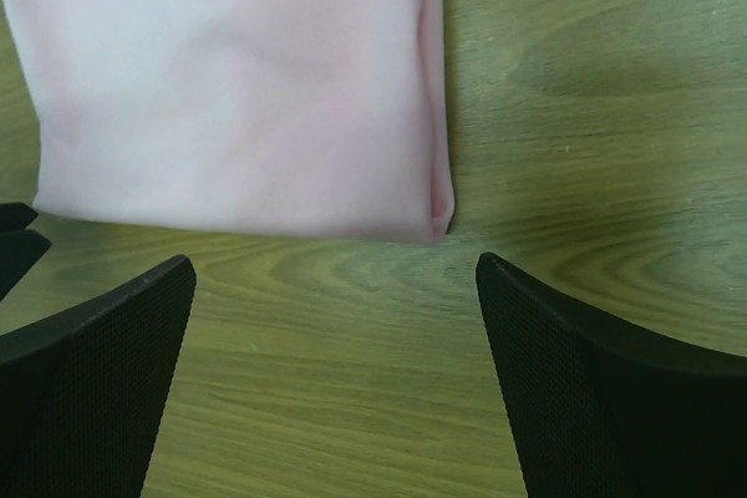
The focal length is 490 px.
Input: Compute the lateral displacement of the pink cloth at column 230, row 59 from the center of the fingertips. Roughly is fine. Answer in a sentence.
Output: Centering the tool tip on the pink cloth at column 230, row 59 calls for a sideways translation of 0.04 meters left.
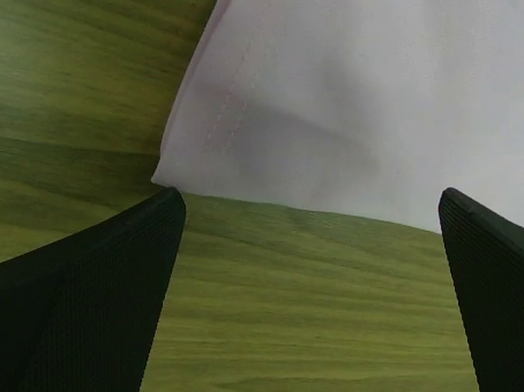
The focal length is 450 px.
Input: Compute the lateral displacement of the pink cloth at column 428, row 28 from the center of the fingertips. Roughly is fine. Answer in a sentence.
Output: Centering the tool tip on the pink cloth at column 428, row 28 calls for a sideways translation of 0.04 meters right.
